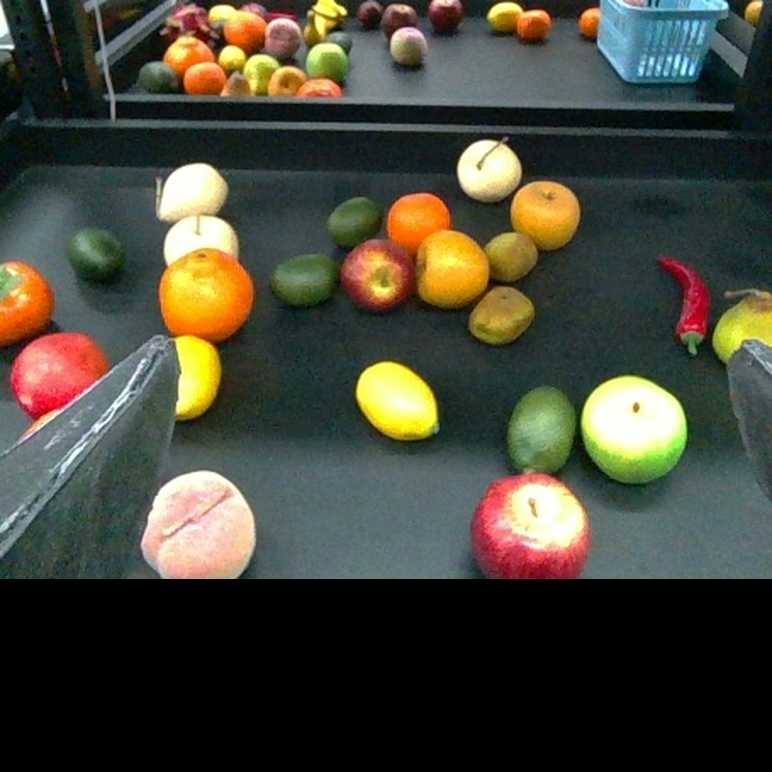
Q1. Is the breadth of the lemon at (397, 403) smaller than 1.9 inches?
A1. No

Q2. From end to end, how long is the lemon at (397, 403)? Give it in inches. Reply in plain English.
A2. Measured end to end, the lemon at (397, 403) is approximately 3.5 inches.

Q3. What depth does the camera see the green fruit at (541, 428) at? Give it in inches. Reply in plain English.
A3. The green fruit at (541, 428) lies at roughly 22.5 inches from the camera.

